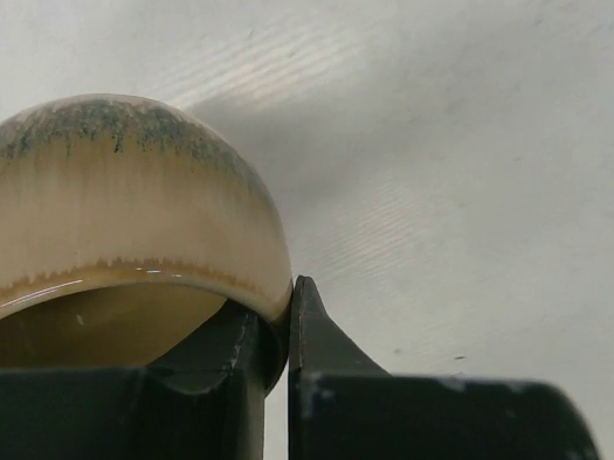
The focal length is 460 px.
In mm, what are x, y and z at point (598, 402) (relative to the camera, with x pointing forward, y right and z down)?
(293, 185, 110)

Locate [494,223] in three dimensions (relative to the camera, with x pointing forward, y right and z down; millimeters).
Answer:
(261, 105, -4)

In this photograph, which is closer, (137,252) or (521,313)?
(137,252)

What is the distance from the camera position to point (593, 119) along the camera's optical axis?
0.246m

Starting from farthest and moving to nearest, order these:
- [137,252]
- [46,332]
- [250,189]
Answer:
[46,332]
[250,189]
[137,252]

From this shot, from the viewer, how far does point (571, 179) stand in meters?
0.254

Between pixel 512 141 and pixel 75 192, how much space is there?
8.90 inches

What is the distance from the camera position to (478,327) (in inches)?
10.96

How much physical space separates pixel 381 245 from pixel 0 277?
20.6cm

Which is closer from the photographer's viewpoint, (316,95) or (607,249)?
(316,95)

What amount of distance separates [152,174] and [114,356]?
0.272ft

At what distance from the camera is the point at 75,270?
0.084 meters

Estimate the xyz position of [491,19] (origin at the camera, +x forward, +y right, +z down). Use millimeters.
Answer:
(232, 93, -106)

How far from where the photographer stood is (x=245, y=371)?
7.5cm

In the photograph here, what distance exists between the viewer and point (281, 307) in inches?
4.41

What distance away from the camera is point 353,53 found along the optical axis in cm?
23.6

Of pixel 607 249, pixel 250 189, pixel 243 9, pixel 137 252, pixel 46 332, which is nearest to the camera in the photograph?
pixel 137 252

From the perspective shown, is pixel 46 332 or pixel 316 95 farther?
pixel 316 95

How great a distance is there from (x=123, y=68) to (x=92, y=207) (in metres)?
0.176

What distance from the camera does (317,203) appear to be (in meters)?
0.257

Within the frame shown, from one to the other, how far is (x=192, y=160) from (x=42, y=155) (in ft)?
0.104

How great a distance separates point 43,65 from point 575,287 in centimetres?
32.2

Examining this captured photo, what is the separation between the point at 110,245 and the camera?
87 millimetres
